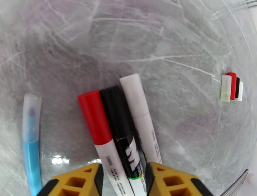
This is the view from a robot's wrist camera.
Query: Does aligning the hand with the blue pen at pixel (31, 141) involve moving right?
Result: nope
